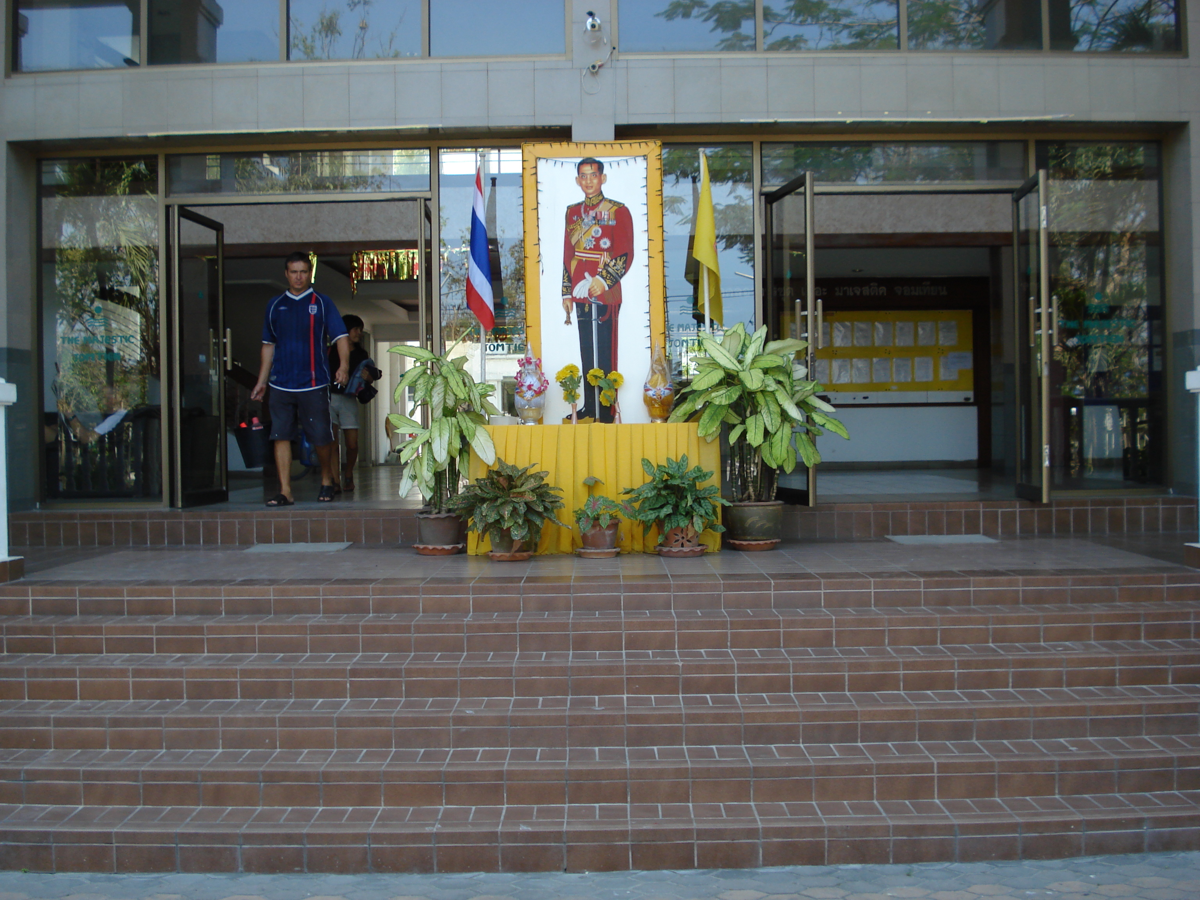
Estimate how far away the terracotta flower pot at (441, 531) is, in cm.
528.9
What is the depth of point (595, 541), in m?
5.06
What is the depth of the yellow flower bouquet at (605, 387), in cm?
575.4
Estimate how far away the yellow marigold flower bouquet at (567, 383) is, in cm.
555.5
